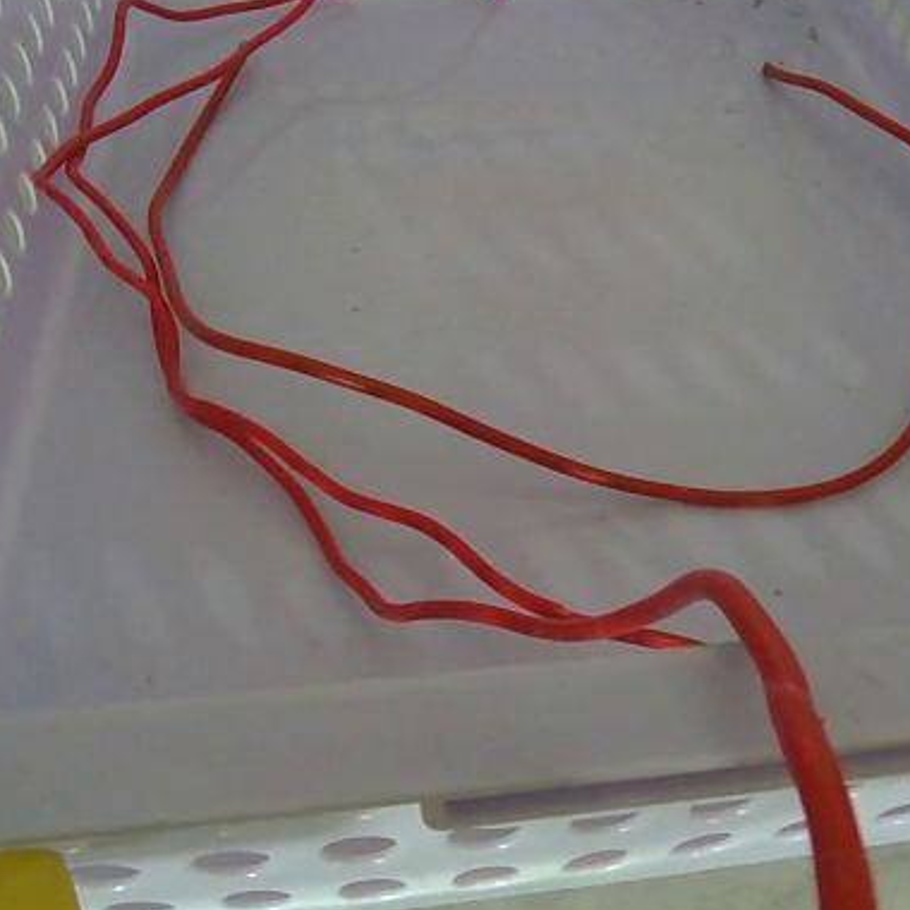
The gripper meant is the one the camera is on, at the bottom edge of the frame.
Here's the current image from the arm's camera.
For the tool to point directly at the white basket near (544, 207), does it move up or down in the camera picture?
Up.
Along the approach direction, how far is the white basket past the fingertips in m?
About 0.197 meters.
